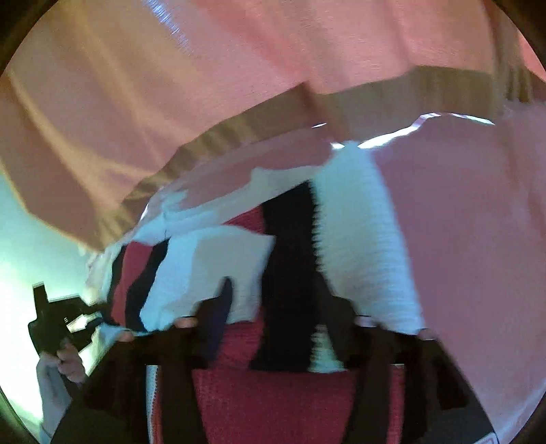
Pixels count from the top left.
Next: point 394,105 or point 212,115, which is closer to the camera?
=> point 394,105
How far off is point 210,198 from whoever took this picture?
=> 11.9 in
What distance is point 199,68 from the camera at?
=> 7.7 in
How far into the scene is point 301,147, counting from the camera?
=> 10.4 in
What's the distance to point 185,326 from the camera position?
=> 3.1 in
